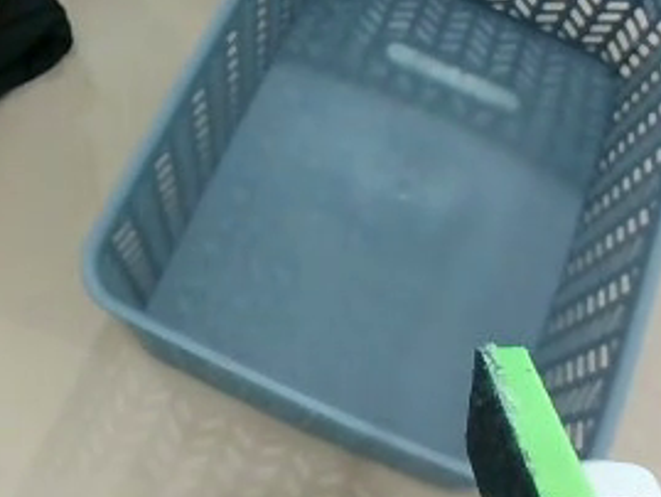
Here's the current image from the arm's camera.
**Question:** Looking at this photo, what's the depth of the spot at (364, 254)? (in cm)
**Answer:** 48.4 cm

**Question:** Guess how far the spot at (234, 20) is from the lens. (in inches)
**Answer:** 15.6 in

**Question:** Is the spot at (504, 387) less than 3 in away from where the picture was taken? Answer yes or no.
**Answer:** no

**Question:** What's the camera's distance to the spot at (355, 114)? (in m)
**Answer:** 0.509 m

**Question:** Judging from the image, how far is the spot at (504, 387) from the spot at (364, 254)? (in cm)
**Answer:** 35.9 cm

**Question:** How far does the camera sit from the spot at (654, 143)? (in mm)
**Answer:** 424 mm

